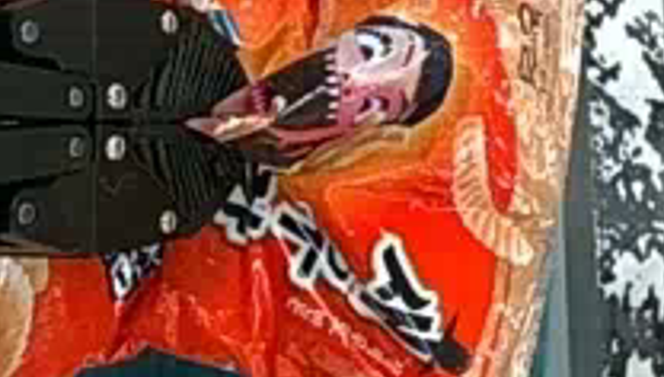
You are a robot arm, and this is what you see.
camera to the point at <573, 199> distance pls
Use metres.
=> 1.7 meters
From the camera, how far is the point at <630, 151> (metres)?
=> 1.8 meters
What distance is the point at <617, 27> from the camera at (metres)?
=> 1.8 meters
